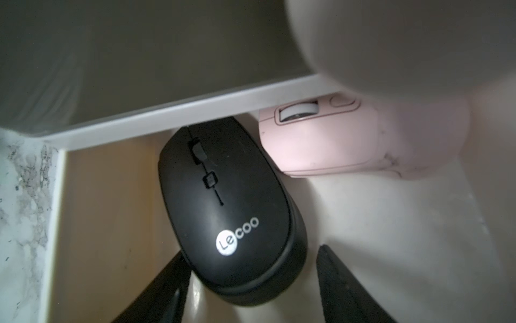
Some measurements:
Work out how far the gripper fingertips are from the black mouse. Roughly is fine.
3 centimeters
